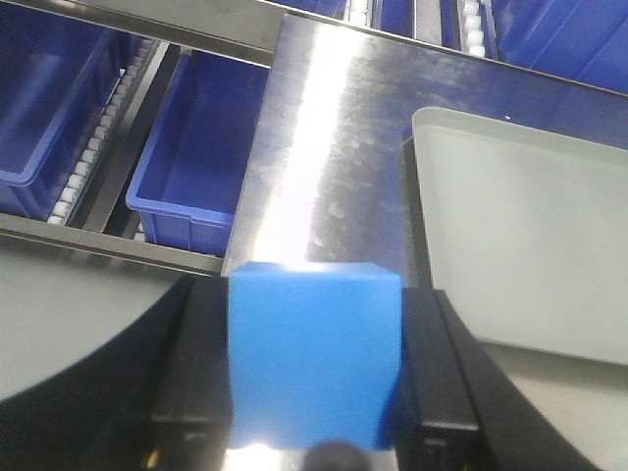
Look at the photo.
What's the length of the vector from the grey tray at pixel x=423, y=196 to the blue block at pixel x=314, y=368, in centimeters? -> 31.3 centimeters
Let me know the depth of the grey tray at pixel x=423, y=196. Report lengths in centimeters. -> 39.0 centimeters
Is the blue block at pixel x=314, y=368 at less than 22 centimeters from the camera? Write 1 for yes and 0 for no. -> 1
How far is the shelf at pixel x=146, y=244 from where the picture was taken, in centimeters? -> 99.4 centimeters
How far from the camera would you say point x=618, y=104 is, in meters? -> 0.586 meters
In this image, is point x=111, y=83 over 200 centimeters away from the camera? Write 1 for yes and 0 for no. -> 0
